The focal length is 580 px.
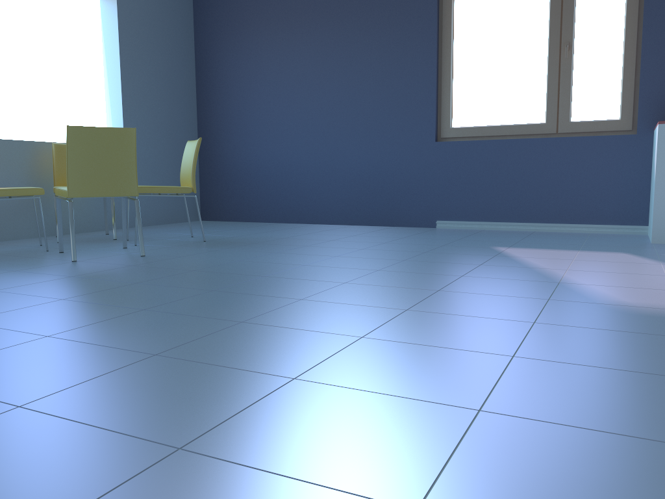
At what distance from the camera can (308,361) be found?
1.33 m

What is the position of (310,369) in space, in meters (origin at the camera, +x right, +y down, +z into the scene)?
(-0.05, 0.27, 1.28)

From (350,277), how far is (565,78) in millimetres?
2851

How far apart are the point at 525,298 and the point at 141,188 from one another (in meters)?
2.60

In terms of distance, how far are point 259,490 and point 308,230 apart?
3919mm

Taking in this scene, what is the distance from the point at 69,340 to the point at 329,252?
1.91 meters

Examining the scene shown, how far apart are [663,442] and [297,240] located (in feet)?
10.3

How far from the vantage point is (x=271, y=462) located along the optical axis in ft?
2.81

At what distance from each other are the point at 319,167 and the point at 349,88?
2.44 feet

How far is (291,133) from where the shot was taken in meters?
5.35

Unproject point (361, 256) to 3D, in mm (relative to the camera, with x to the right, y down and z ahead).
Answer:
(155, 40, 3094)

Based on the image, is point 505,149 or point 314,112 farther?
point 314,112

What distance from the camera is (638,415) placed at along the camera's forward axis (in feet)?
3.33

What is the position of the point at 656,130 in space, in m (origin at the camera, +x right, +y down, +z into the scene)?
(2.06, -0.75, 3.65)

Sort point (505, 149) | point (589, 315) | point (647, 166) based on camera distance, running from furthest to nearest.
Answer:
point (505, 149)
point (647, 166)
point (589, 315)

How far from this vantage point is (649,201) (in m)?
4.10

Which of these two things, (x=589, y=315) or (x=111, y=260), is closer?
(x=589, y=315)

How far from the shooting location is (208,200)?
588 centimetres

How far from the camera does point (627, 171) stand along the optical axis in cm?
414

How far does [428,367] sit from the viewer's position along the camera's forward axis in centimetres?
128

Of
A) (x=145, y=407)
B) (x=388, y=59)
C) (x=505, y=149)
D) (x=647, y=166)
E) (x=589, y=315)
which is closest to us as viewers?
(x=145, y=407)

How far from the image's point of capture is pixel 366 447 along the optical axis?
90cm

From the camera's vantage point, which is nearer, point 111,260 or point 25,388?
point 25,388
